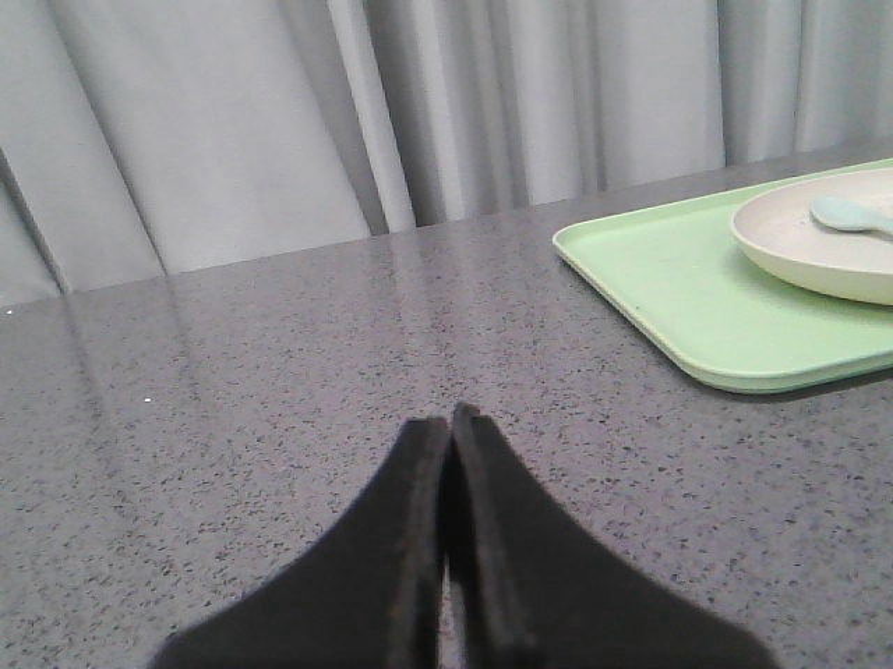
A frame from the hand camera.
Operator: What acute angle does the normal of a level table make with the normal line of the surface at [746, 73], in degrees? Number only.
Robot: 87
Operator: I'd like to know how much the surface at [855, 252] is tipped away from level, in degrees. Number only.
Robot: 0
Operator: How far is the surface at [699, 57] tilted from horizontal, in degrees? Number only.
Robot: 86
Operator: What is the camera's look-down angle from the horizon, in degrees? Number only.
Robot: 23
